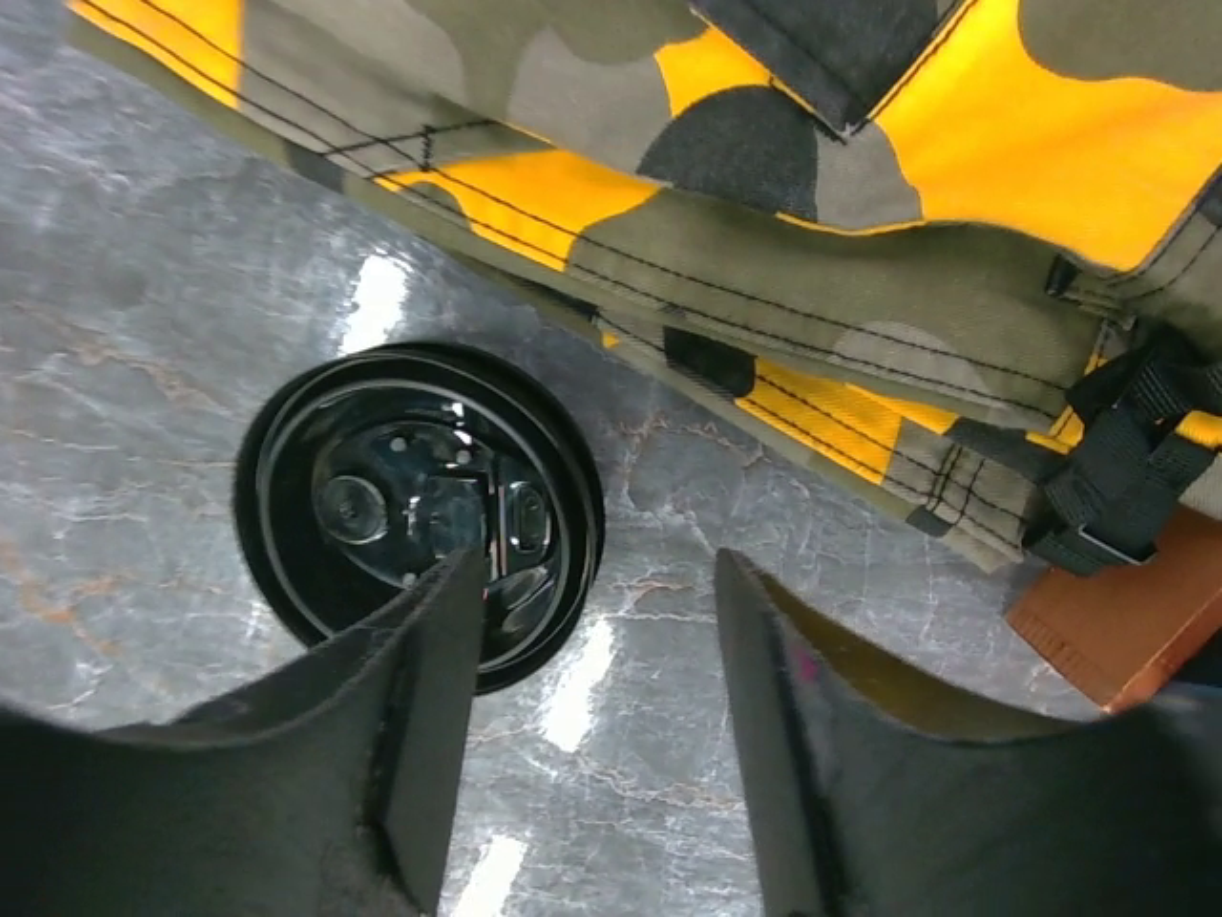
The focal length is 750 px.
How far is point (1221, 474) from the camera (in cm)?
15.5
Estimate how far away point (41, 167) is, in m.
0.20
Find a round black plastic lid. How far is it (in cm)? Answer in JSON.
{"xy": [396, 457], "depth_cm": 19.2}
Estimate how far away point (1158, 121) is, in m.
0.14
